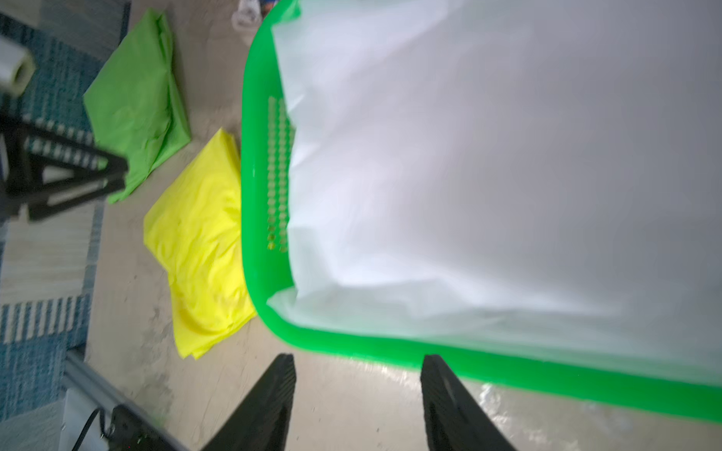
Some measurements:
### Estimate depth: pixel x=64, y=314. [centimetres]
Somewhere near 53.8 cm.

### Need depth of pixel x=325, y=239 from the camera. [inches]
7.7 in, roughly.

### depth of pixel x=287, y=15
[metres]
Pixel x=287, y=15 sits about 0.207 m away.

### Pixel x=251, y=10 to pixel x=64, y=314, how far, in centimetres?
68.4 cm

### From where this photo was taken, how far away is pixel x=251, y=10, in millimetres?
Maybe 315 mm.

